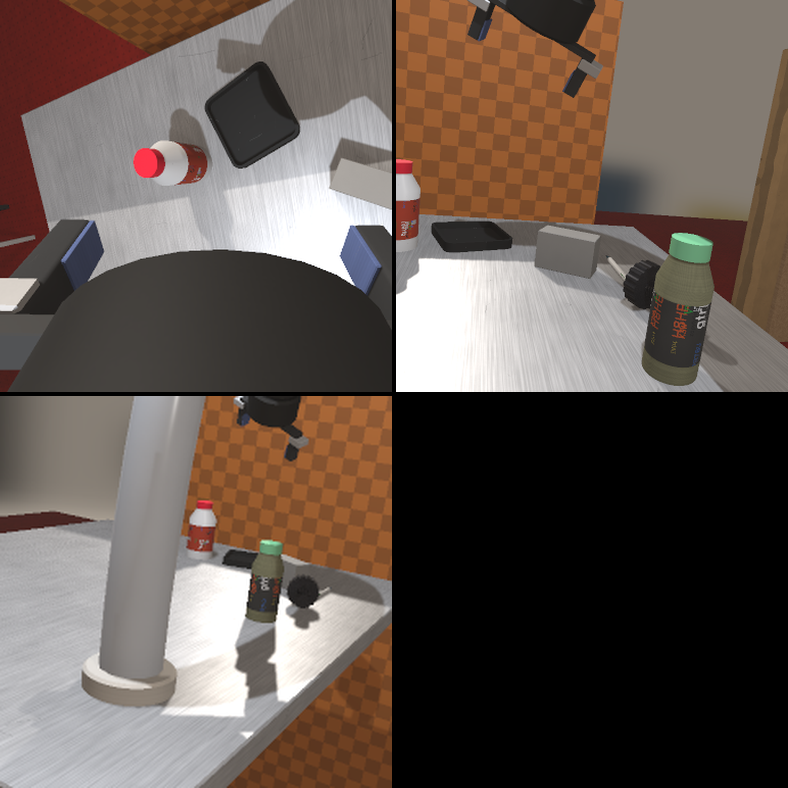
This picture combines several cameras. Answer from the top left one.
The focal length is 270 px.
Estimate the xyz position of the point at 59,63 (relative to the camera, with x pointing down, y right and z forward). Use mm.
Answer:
(-823, -832, 1851)

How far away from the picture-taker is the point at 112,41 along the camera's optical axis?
1.631 meters

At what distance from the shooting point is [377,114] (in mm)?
263

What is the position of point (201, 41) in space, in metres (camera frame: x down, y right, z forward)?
(-0.194, 0.010, 0.353)

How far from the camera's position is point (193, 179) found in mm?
335

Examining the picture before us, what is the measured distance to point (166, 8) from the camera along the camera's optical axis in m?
0.744

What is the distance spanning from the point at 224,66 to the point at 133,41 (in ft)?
2.135

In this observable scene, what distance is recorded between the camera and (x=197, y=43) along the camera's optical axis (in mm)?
356

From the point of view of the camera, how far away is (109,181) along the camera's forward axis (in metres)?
0.456

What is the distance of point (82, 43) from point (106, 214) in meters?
1.656

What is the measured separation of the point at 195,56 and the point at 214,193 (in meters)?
0.178

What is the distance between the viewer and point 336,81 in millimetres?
280

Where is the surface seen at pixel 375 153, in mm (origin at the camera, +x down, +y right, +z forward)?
(-45, 193, 267)

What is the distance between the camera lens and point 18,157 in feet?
7.108

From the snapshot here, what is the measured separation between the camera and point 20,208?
222.9 cm
